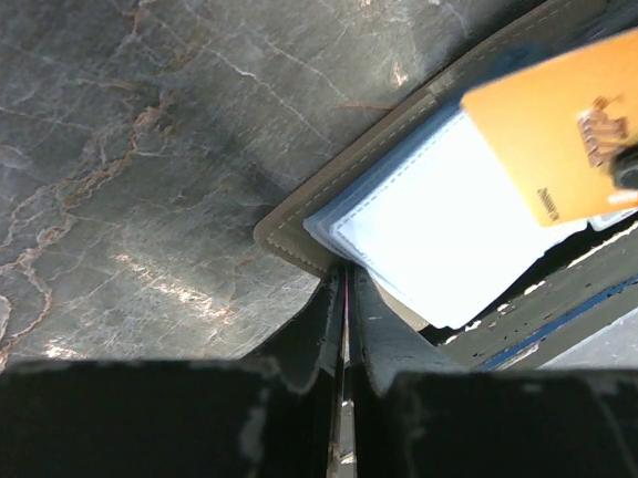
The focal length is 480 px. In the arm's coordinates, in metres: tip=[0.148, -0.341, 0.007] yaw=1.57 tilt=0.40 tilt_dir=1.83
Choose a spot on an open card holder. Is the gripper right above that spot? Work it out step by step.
Open card holder: at (291, 237)
Going straight down, the gripper lands at: (341, 265)
Offset right in the image ≈ -0.015 m
Offset up in the image ≈ 0.022 m
Image right, in the arm's axes = (cos(yaw), sin(yaw)) = (cos(1.57), sin(1.57)) = (0.001, 1.000)
Image up, in the arm's axes = (-sin(yaw), cos(yaw)) = (-1.000, 0.001)
Move = offset right * image right + offset up * image up = -0.015 * (0.001, 1.000) + 0.022 * (-1.000, 0.001) = (-0.022, -0.015) m
Target = tip + move = (0.148, -0.341) + (-0.022, -0.015) = (0.126, -0.356) m
Distance to move = sqrt((-0.022)^2 + (-0.015)^2) = 0.027 m
Lined up (within 0.02 m)? 0.027 >= 0.02, so no
